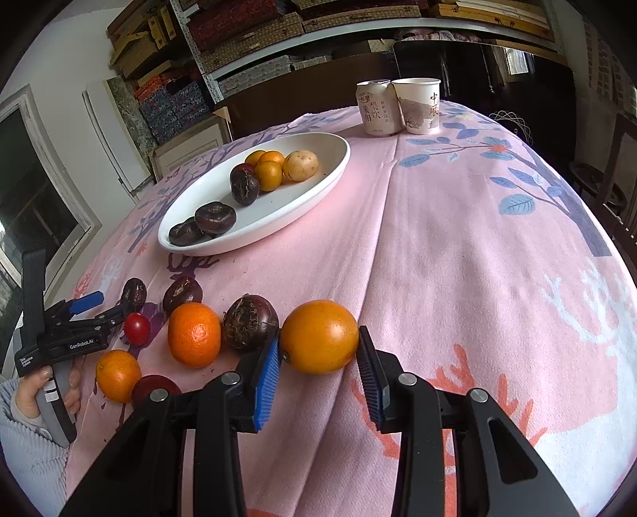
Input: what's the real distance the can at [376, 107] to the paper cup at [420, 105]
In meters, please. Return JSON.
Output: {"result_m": 0.067}
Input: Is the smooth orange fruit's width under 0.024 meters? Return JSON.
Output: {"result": false}
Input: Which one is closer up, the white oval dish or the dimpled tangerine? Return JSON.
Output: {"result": "dimpled tangerine"}
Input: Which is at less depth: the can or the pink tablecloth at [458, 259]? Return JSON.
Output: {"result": "pink tablecloth"}
